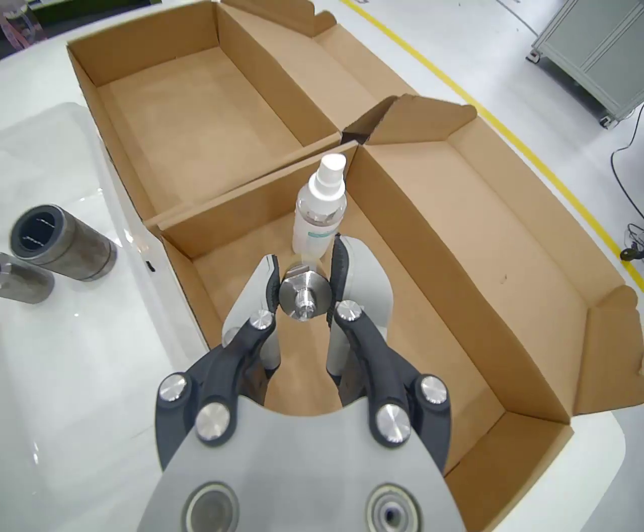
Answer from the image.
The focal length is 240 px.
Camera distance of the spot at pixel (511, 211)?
Roughly 32.8 centimeters.
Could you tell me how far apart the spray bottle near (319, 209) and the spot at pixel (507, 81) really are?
236.7 centimeters or so.
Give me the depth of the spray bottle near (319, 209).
Its depth is about 17.5 centimeters.
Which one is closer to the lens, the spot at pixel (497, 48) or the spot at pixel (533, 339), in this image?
The spot at pixel (533, 339) is the nearer one.
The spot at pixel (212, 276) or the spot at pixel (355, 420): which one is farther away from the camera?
Farther: the spot at pixel (212, 276)
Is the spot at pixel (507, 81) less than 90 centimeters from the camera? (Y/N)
N
